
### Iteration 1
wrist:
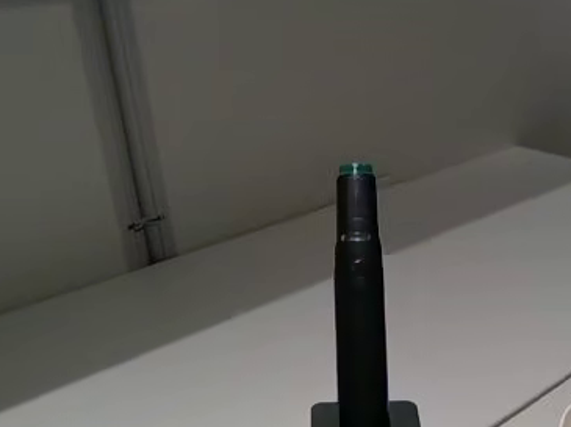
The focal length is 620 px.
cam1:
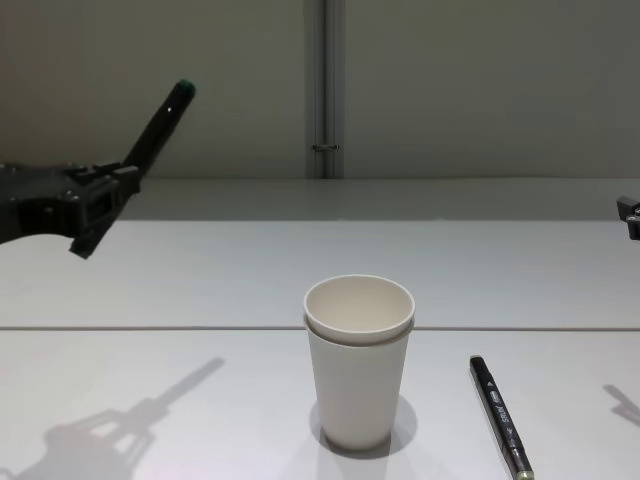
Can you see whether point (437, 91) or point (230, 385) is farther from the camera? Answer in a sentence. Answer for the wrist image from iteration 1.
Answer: Measured from the camera, the farther of point (437, 91) and point (230, 385) is point (437, 91).

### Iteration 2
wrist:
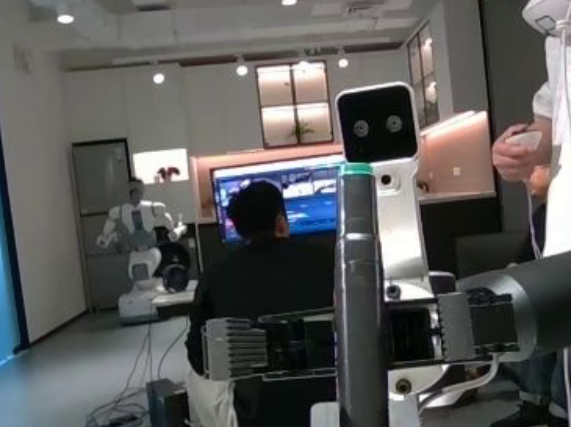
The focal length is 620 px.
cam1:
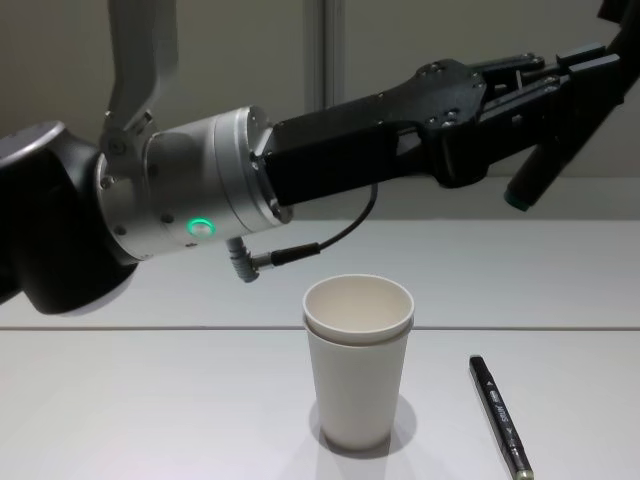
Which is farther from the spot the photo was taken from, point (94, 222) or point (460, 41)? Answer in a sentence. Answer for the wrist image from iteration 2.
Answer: Looking at point (94, 222) and point (460, 41), the one further back is point (94, 222).
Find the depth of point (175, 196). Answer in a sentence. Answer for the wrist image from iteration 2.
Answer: Seen from the camera, point (175, 196) lies at a depth of 256.6 inches.
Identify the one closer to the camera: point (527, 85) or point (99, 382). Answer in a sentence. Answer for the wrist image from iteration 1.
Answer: Comparing point (527, 85) with point (99, 382), the nearer to the camera is point (99, 382).
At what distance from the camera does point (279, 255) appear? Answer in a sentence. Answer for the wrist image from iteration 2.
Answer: The z-distance from the camera to point (279, 255) is 69.5 inches.
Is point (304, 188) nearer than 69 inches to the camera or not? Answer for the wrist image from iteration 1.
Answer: yep
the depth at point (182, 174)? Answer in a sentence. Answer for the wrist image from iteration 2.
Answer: The photo places point (182, 174) at a depth of 256.8 inches.
